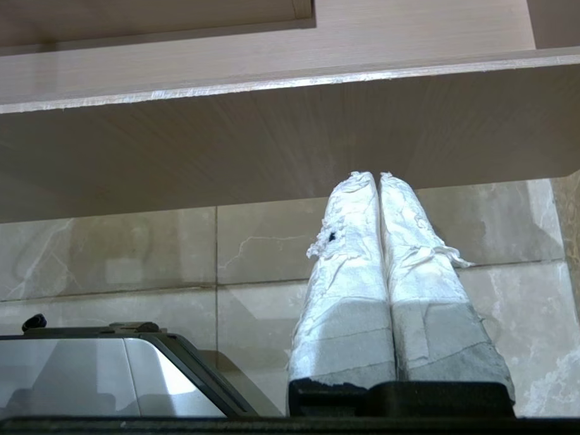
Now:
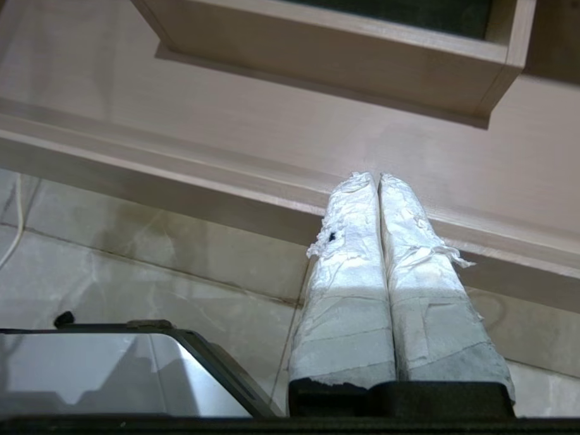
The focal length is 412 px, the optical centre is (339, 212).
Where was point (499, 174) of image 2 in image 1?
[341, 67]
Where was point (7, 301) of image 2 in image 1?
out of view
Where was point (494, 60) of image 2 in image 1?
out of view
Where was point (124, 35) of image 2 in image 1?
out of view
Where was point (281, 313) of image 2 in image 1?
[203, 301]
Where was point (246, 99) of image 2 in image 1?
[60, 75]
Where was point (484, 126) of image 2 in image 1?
[313, 24]
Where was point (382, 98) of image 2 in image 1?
[201, 31]
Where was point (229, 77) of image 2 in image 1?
[37, 59]
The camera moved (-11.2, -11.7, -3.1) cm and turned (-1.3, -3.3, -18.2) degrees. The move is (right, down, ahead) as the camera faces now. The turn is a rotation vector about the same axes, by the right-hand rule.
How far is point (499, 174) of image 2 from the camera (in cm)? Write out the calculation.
Match in image 1: (341, 67)
Lens distortion: small
With the camera's turn undone = (341, 67) rotated by (1.3, 3.3, 18.2) degrees = (412, 68)
Disparity in y = 68 − 174 = -106 px
Pixels from centre = 68 − 212 = -144 px
Depth = (focal length × move down − pixels from centre × move ahead) / disparity = (412 × (-11.7) − (-144) × (-3.1)) / (-106) = (-4820.4 − 446.4) / (-106) = -5266.8 / (-106) = 49.7 cm
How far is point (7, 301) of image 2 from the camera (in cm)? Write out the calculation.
Match in image 1: out of view, so can't triangulate
Estimated depth ≈ 71.6 cm
